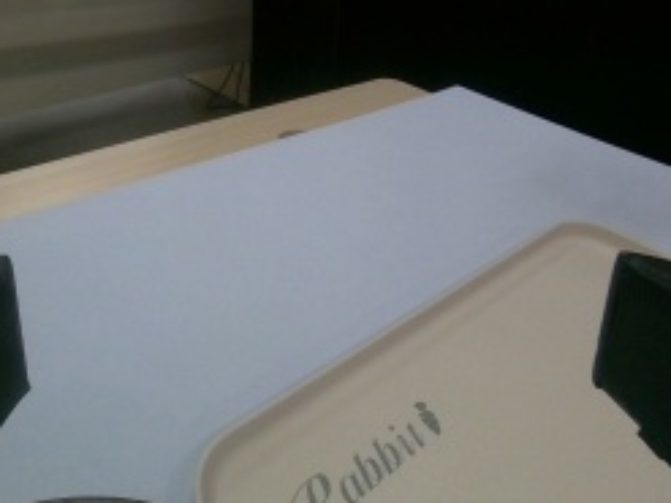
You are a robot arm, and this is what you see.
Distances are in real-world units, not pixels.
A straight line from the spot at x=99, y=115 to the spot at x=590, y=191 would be 1.85 metres long.
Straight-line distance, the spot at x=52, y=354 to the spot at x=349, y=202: 0.26 metres.
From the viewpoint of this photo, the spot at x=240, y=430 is 0.27 metres away.
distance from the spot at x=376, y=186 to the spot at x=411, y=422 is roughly 0.25 metres
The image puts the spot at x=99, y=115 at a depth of 2.00 metres.
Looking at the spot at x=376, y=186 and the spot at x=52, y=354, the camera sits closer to the spot at x=52, y=354.
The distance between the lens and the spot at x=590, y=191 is 0.56 metres.
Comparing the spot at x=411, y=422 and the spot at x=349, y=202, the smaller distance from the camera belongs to the spot at x=411, y=422.
